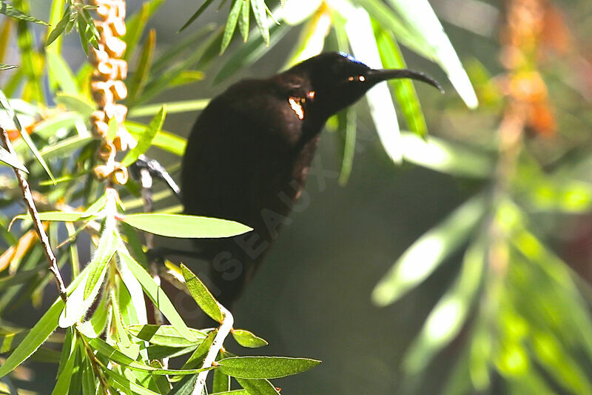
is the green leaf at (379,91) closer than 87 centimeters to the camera yes
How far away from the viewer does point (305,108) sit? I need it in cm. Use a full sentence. Point (305,108) lies at roughly 43.9 centimeters from the camera.
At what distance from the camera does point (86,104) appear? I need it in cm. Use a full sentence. Relative to the camera, point (86,104) sits at a depth of 42.8 centimeters.
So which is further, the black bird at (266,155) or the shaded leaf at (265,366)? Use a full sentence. Of the black bird at (266,155) and the shaded leaf at (265,366), the more distant from the viewpoint is the black bird.
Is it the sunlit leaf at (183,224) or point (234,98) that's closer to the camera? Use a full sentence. Of the sunlit leaf at (183,224) and point (234,98), nearest the camera position is the sunlit leaf at (183,224).
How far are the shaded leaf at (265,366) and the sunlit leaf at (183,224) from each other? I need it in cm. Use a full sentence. Taking depth into account, the shaded leaf at (265,366) and the sunlit leaf at (183,224) are 5.1 centimeters apart.
